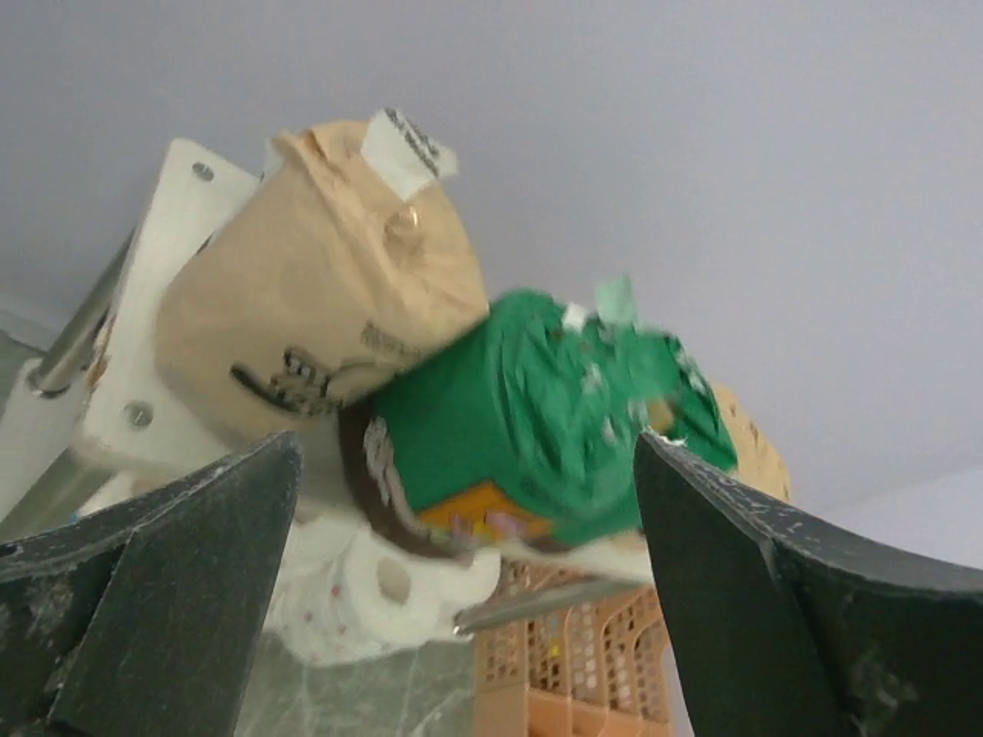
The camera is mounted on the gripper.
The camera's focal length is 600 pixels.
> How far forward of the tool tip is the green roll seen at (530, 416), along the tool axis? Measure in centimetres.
6.2 cm
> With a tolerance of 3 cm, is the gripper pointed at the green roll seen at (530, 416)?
No
